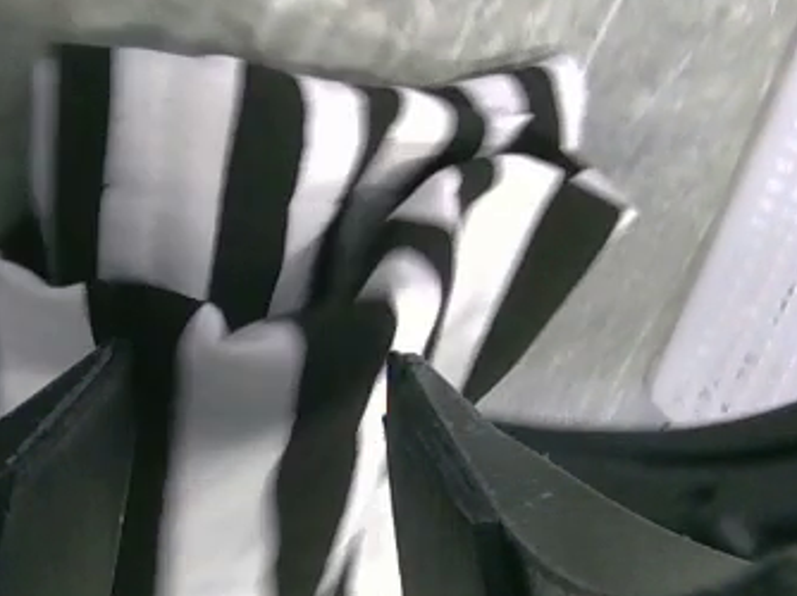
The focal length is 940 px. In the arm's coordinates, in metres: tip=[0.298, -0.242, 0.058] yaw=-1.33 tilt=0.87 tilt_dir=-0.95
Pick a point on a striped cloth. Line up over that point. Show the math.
Striped cloth: at (270, 227)
Going straight down, the gripper lands at: (256, 364)
Offset right in the picture ≈ 0.024 m
Offset up in the picture ≈ 0.006 m
Picture right, in the arm's axes = (cos(yaw), sin(yaw)) = (cos(-1.33), sin(-1.33)) = (0.238, -0.971)
Picture up, in the arm's axes = (-sin(yaw), cos(yaw)) = (0.971, 0.238)
Move = offset right · picture right + offset up · picture up = 0.024 · (0.238, -0.971) + 0.006 · (0.971, 0.238) = (0.012, -0.022) m
Goal = tip + move = (0.298, -0.242) + (0.012, -0.022) = (0.310, -0.264) m
Length of the move = √(0.012² + (-0.022)²) = 0.025 m
Lined up before moving (within 0.02 m)? 0.025 ≥ 0.02, so no
